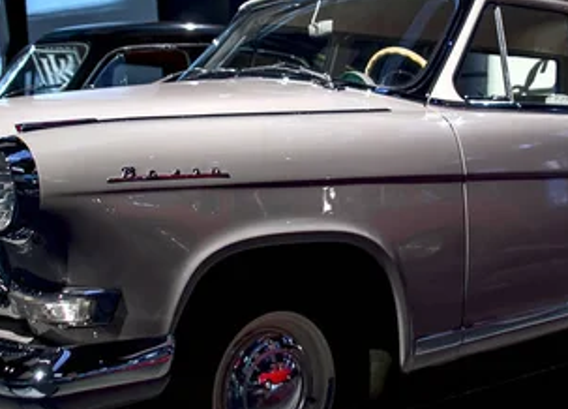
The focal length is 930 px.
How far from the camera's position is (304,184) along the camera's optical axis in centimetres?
255

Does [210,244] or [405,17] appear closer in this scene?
[210,244]

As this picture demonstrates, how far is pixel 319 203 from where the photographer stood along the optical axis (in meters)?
2.58

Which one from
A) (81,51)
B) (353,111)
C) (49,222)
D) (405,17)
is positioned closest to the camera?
(49,222)

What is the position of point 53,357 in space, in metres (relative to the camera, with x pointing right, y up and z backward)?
(-0.53, -0.35, -2.19)

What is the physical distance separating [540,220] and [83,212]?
1642mm

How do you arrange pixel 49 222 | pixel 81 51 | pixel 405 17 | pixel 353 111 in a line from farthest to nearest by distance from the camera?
pixel 81 51, pixel 405 17, pixel 353 111, pixel 49 222

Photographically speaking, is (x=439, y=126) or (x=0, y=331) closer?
(x=0, y=331)

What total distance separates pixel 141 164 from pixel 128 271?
26cm

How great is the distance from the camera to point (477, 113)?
10.1ft

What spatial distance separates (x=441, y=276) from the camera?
2.85m

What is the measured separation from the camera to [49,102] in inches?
111

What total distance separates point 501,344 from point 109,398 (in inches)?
56.9

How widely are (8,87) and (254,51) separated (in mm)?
2633

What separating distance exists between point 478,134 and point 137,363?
1386 millimetres

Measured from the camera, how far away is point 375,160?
107 inches

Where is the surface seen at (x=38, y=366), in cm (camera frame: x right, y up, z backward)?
(-56, -37, -217)

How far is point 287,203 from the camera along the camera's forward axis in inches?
99.0

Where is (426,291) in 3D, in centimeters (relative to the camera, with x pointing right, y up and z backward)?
(43, -26, -282)

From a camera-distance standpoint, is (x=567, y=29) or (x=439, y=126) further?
(x=567, y=29)

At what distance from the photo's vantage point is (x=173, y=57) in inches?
230

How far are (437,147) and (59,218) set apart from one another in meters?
1.21

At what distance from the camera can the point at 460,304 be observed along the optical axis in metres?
2.92
